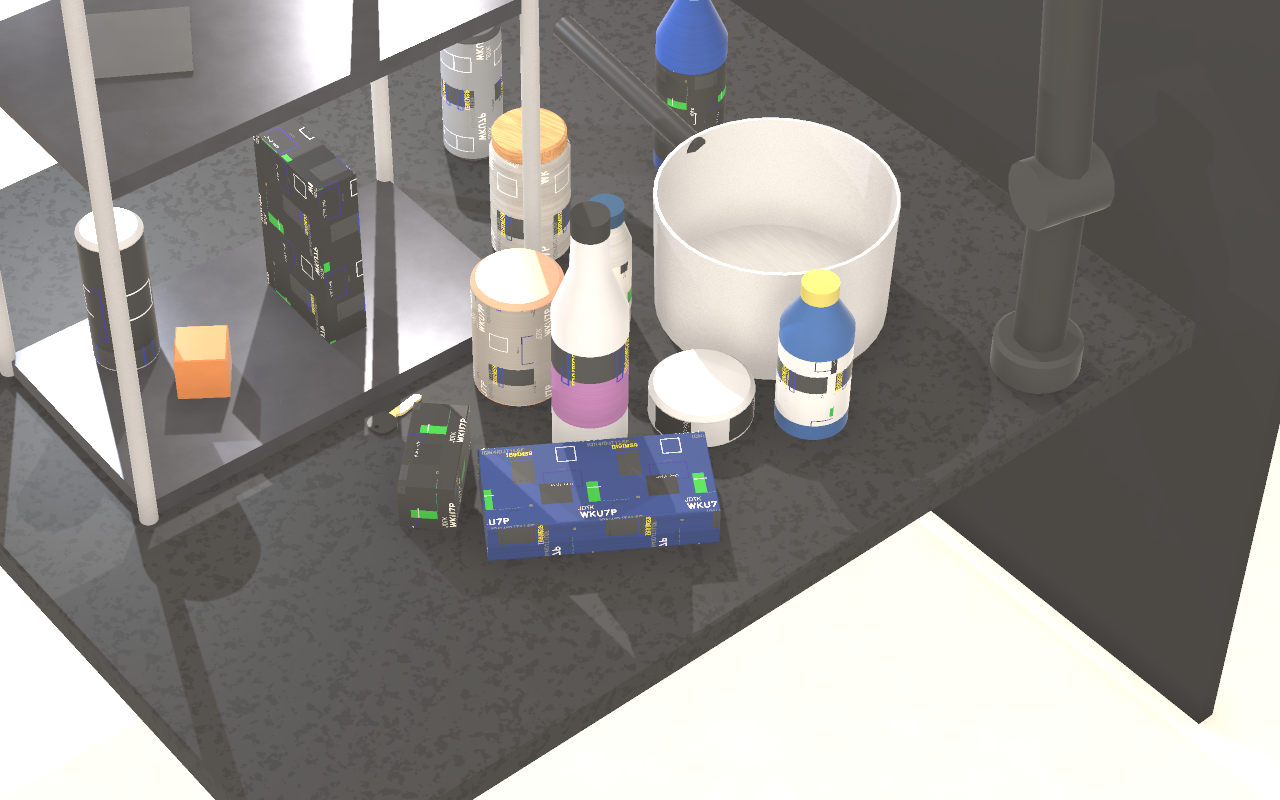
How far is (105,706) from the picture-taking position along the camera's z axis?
2854mm

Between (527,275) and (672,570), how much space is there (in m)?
0.264

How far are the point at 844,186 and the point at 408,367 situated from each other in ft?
1.315

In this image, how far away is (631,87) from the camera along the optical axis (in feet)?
7.882

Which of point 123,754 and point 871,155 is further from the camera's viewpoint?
point 123,754

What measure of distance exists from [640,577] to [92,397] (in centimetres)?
46.9

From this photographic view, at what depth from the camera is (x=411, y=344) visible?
91.86 inches

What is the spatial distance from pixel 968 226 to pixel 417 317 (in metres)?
0.486

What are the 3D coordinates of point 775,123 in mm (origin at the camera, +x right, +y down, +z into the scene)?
(113, -230, 2395)

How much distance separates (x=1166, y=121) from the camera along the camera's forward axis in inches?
98.29

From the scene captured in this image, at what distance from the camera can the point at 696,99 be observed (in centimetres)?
245.2

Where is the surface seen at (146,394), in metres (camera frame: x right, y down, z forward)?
(-0.392, -0.004, 2.286)

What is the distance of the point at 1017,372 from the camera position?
90.92 inches

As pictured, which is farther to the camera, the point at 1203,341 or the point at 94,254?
the point at 1203,341

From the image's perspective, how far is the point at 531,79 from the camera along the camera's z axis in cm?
220.2

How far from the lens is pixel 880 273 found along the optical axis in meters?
2.310

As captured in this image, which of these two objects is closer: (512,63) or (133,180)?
(133,180)
